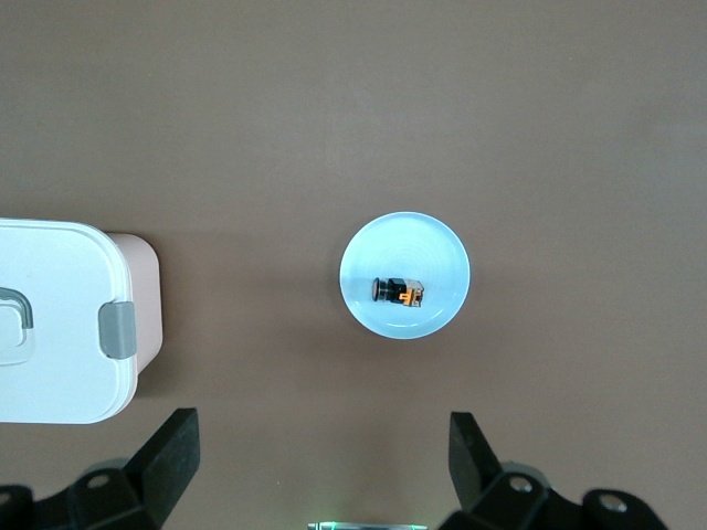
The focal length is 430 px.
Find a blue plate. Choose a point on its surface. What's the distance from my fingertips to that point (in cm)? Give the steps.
Where the fingertips would meet: at (327, 422), depth ≈ 16.4 cm
Blue plate: at (409, 245), depth ≈ 61.9 cm
Forward = object depth - fingertip depth = 61.9 - 16.4 = 45.5 cm
Right of the fingertips ≈ 8.8 cm
Down from the fingertips ≈ -9.0 cm
Total distance = √(forward² + right² + down²) = √(45.5² + 8.8² + (-9.0)²) = 47.2 cm
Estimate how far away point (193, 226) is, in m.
0.617
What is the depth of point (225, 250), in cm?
62.3
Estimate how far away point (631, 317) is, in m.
0.637
